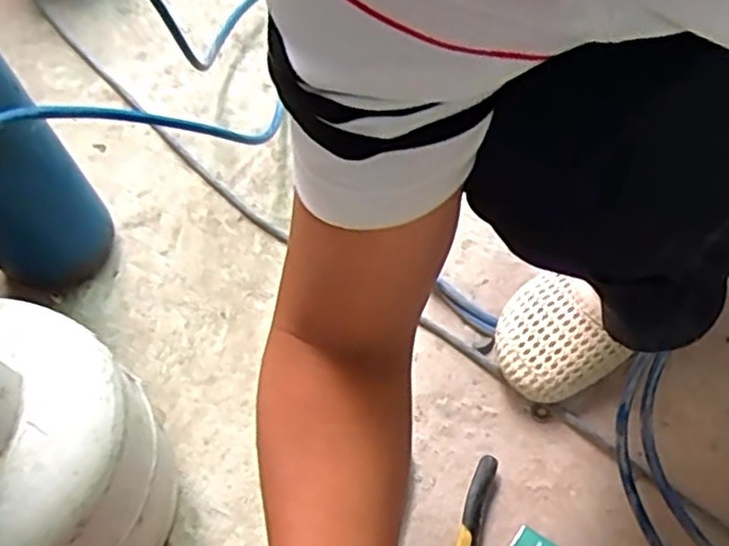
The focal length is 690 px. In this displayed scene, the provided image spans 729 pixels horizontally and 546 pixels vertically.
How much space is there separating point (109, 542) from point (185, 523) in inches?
4.43

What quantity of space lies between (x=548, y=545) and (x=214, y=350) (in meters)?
0.33

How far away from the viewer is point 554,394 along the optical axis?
54.2cm

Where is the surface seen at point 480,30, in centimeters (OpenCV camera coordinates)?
(3.3, -6.3, 19.9)

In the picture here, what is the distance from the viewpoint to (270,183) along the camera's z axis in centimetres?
73.6

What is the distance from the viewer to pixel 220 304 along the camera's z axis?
655 mm

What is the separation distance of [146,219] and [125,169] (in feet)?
0.23

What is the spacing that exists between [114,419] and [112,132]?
455mm

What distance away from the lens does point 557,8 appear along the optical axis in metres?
0.19

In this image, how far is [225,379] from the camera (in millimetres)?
607

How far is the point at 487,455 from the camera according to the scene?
0.52 metres

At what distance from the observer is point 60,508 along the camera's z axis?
391 mm

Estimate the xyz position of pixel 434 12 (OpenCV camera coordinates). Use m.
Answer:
(0.021, -0.068, 0.201)

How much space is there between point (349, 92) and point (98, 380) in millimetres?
288

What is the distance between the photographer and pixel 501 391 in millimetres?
575

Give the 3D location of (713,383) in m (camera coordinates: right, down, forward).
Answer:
(0.306, 0.096, 0.561)

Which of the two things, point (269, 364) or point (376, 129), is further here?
point (269, 364)

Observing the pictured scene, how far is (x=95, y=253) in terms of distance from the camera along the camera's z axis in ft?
2.25

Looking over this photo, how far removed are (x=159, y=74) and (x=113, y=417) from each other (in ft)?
1.72

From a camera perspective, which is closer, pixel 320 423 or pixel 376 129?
pixel 376 129
